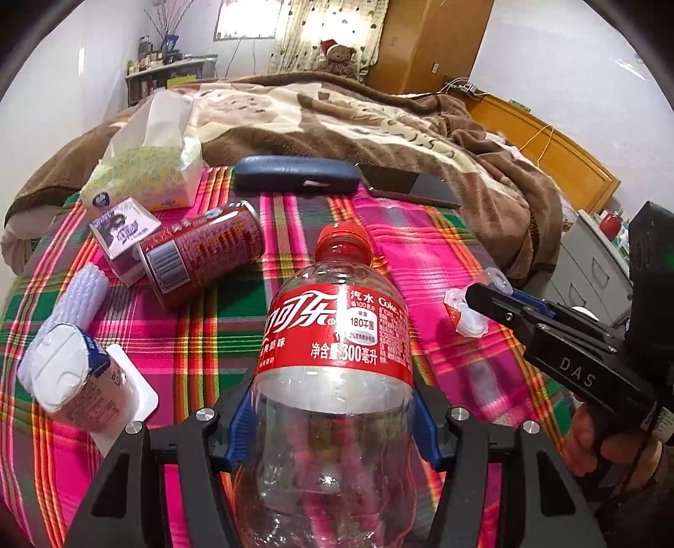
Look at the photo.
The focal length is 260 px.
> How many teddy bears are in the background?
One teddy bear
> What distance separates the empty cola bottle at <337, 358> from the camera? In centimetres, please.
8.3
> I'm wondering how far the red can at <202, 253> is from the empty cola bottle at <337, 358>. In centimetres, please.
11.3
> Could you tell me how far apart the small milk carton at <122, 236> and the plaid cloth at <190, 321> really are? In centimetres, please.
8.7
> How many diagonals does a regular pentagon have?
A regular pentagon has five diagonals.
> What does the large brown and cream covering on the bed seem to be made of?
It seems to be made of soft, plush fabric.
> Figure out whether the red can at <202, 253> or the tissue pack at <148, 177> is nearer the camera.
red can
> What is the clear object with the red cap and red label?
It is a plastic cola bottle.
